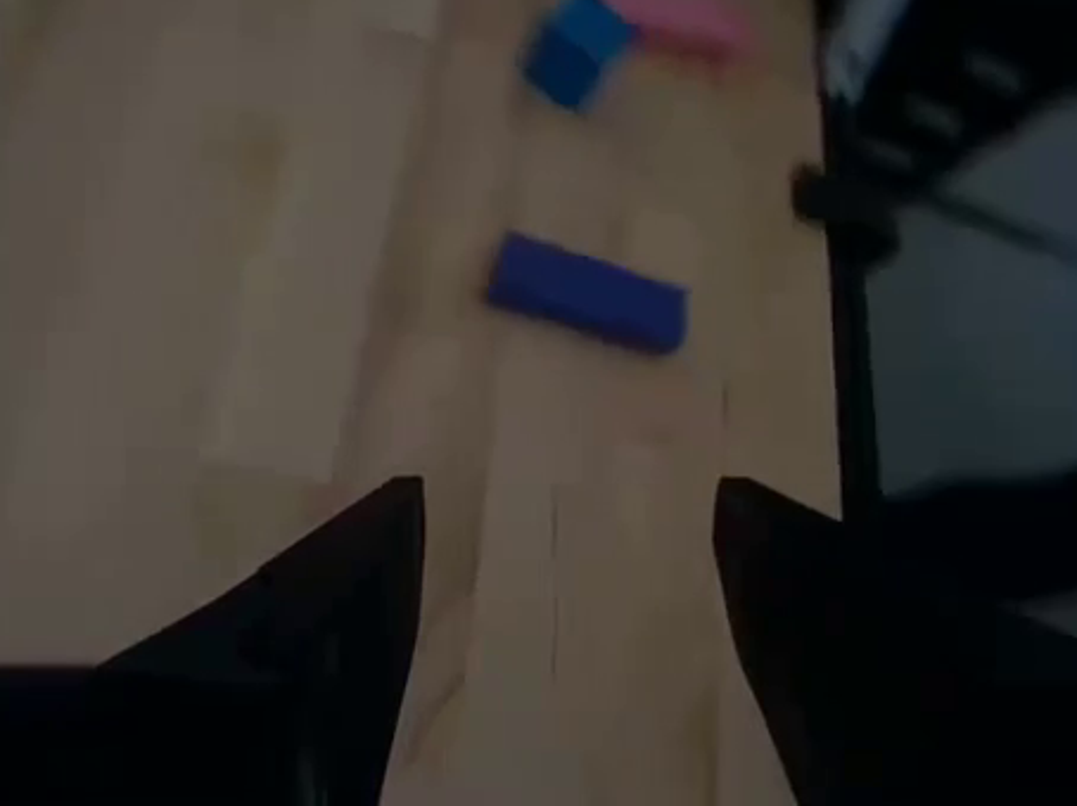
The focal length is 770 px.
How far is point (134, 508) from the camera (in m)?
0.226
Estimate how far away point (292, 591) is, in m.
0.071
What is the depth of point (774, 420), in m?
0.313
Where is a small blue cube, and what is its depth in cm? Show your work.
Position in the image: (584, 36)
Opposite edges: (543, 93), (607, 5)
Span in pixels = sqrt((607 - 543)^2 + (93 - 5)^2) = 109 px
Actual span ≈ 4.3 cm
Distance = focal length * actual span / span in pixels = 770 * 4.3 / 109 = 30.4 cm
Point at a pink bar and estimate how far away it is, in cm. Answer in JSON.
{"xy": [684, 22], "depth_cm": 35.4}
